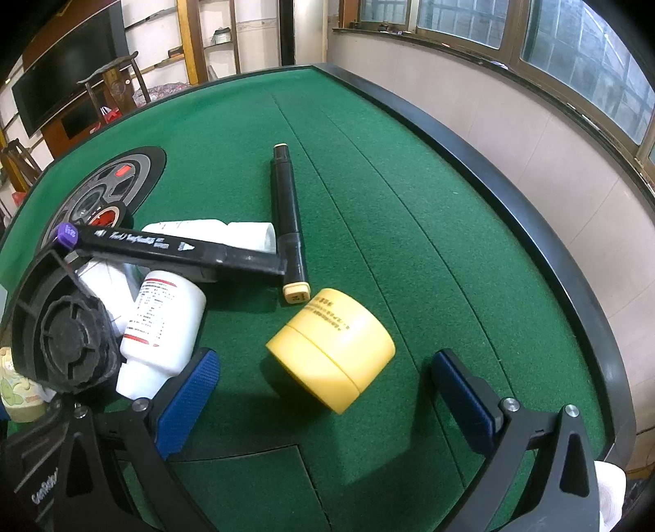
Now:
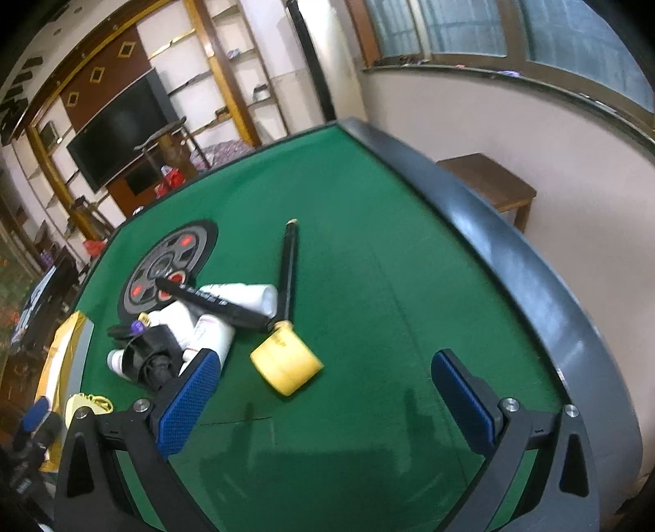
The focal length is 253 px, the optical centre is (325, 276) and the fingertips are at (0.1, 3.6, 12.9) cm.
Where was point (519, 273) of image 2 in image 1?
[549, 251]
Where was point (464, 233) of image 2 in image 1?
[496, 196]
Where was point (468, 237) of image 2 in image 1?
[502, 203]
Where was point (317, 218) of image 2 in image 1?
[311, 149]
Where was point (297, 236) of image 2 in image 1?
[290, 164]
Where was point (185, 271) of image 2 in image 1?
[119, 205]
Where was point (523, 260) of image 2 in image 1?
[548, 238]
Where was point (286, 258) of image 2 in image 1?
[283, 187]
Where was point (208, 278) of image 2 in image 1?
[154, 215]
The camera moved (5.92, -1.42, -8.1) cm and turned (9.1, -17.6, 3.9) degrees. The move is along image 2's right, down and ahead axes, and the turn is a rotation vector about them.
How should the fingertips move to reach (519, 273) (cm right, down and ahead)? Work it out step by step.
Same point in image 1: (549, 251)
Lens distortion: too large to triangulate
Estimated depth ≈ 16.6 cm
Right of the camera ≈ 16.3 cm
Down from the camera ≈ -0.2 cm
Offset = (right, down, depth) − fingertips = (16.3, -0.2, 16.6) − (0.1, 3.6, 12.9) = (16.2, -3.8, 3.7) cm
Would closing now pinch that exact spot? no
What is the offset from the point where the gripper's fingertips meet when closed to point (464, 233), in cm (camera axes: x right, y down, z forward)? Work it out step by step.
Same point in image 1: (496, 196)
Lens distortion: too large to triangulate
Estimated depth ≈ 21.2 cm
Right of the camera ≈ 13.2 cm
Down from the camera ≈ -4.1 cm
Offset = (right, down, depth) − fingertips = (13.2, -4.1, 21.2) − (0.1, 3.6, 12.9) = (13.1, -7.7, 8.3) cm
Would closing now pinch that exact spot? no
